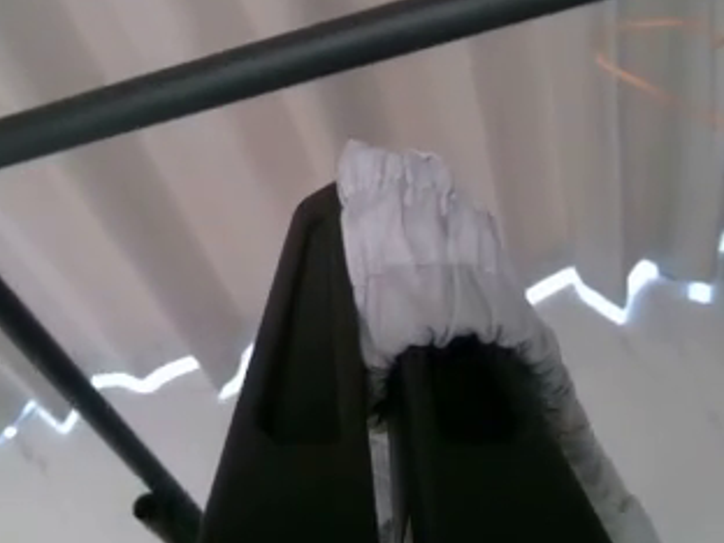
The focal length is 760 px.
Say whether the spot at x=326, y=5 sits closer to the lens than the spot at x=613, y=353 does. yes
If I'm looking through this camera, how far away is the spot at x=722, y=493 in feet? 4.2 feet
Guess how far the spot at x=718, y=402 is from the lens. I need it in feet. 4.5 feet
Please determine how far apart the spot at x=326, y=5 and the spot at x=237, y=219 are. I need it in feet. 1.5 feet
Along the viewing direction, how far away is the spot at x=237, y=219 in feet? 4.4 feet
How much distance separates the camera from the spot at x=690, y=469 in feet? 4.3 feet
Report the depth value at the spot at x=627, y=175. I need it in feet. 4.3 feet
